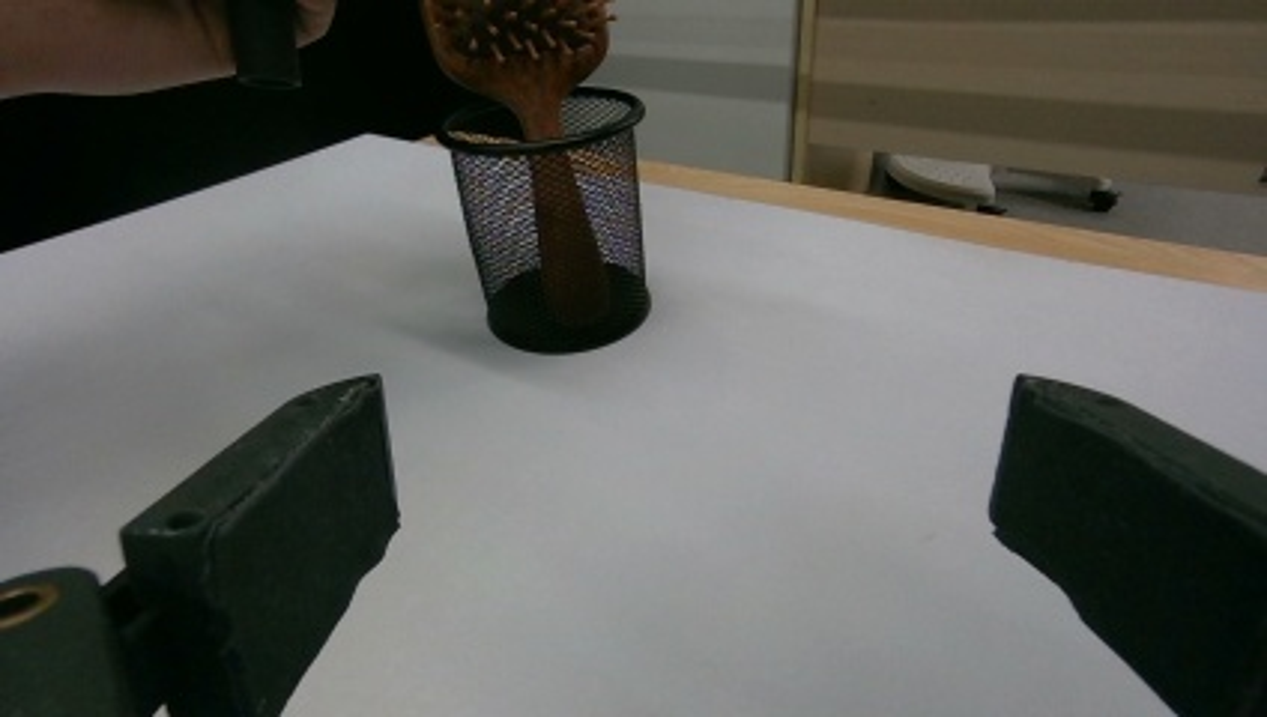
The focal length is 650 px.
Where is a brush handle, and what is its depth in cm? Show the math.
Location: (258, 43)
Endpoints: (234, 47), (293, 41)
Apparent span = √((293 − 234)² + (47 − 41)²) = 59 px
True span ≈ 2.4 cm
Depth = focal length × true span ÷ apparent span = 650 × 2.4 ÷ 59 = 26.4 cm
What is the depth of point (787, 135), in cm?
145.5
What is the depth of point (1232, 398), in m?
0.244
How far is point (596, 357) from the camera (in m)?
0.300
